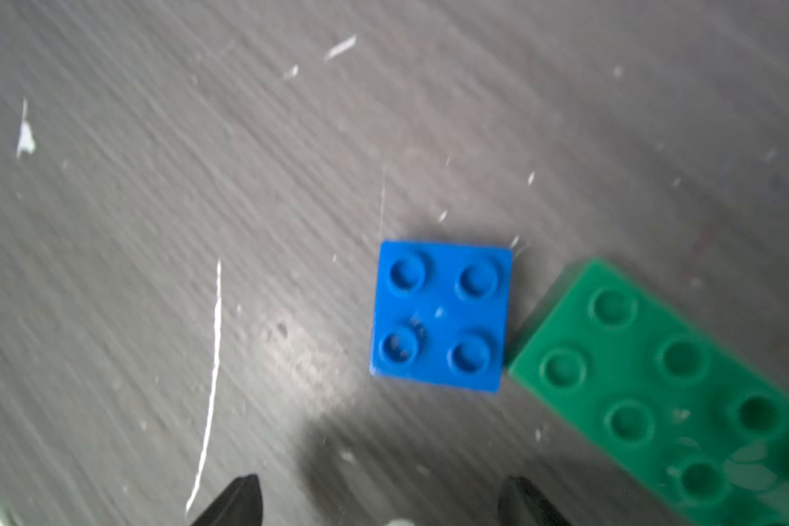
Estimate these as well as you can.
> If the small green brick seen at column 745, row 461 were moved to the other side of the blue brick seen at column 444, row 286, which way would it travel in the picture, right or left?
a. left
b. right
a.
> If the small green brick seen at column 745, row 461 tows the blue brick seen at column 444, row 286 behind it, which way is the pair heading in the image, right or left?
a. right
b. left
a.
